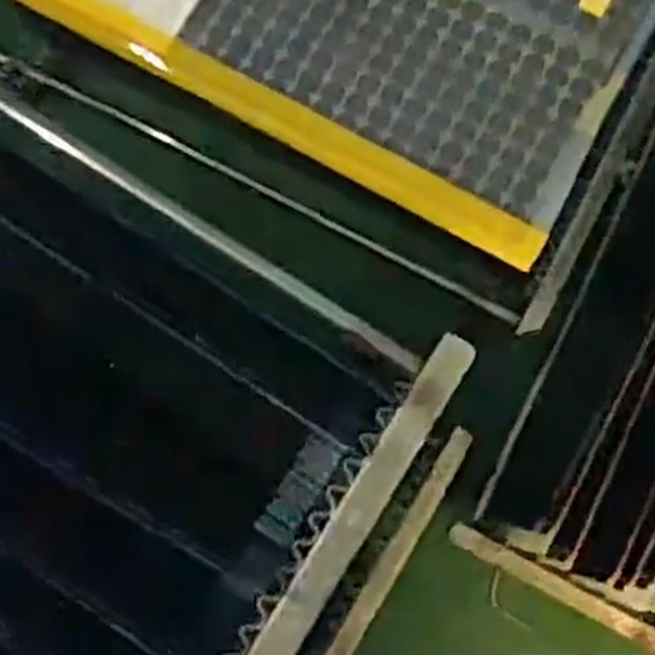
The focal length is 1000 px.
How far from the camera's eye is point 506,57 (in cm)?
75.0

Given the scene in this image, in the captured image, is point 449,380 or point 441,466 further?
point 441,466

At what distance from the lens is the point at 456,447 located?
32.03 inches

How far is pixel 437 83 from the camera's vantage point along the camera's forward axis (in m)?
0.747

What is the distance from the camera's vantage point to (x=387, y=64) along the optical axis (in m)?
0.755

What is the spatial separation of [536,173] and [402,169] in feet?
0.331

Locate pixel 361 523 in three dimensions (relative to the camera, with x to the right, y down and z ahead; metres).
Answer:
(0.015, 0.086, 0.457)

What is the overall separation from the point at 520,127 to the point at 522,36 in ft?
0.247

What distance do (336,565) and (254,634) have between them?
45 mm

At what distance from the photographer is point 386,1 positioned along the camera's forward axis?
76.1 cm

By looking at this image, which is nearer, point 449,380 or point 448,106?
point 449,380

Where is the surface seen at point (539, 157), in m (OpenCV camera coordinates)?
(0.159, -0.128, 0.738)

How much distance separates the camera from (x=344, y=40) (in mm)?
760

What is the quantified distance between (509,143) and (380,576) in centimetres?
34.3

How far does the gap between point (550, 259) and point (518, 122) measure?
128 millimetres

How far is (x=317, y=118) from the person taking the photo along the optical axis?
29.52 inches

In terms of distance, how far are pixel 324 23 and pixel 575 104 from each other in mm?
204

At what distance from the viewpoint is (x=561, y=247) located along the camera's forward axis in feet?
2.679

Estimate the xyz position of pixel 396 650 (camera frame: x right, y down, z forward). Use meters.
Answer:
(0.077, 0.349, 1.133)

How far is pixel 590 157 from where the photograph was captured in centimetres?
75.6
